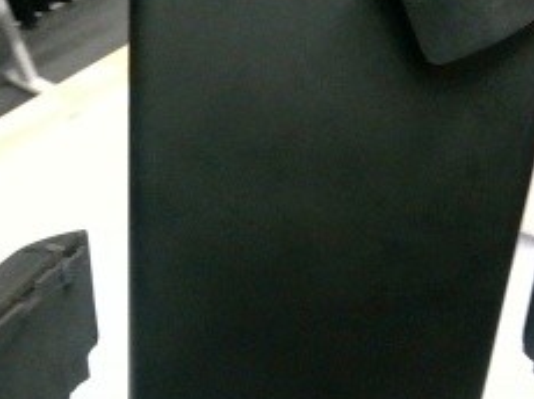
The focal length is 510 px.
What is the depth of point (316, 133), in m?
0.077
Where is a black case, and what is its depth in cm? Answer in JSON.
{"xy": [335, 154], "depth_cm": 7.8}
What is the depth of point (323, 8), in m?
0.077
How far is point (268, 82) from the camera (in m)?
0.075
